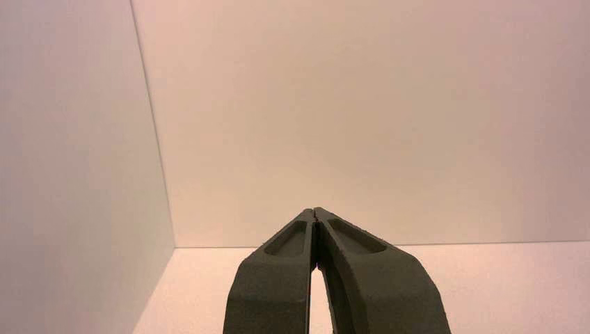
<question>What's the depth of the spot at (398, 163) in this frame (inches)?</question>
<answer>19.7 in.</answer>
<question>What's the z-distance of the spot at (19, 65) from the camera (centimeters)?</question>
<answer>27.6 cm.</answer>
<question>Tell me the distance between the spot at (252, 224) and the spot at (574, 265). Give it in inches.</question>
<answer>21.8 in.</answer>
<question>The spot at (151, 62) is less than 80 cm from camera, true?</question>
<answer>Yes.</answer>
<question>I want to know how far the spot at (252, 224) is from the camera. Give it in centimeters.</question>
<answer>55.5 cm.</answer>
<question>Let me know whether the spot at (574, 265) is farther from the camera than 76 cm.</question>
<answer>No.</answer>
